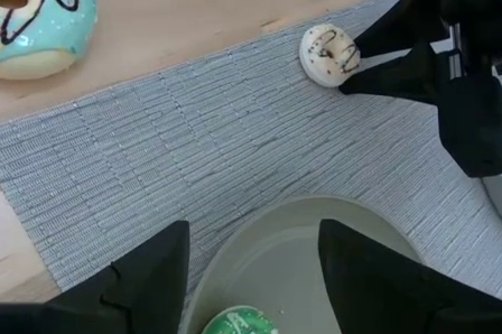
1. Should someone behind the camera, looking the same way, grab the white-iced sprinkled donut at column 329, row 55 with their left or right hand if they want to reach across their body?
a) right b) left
b) left
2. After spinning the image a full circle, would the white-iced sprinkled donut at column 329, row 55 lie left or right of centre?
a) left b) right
b) right
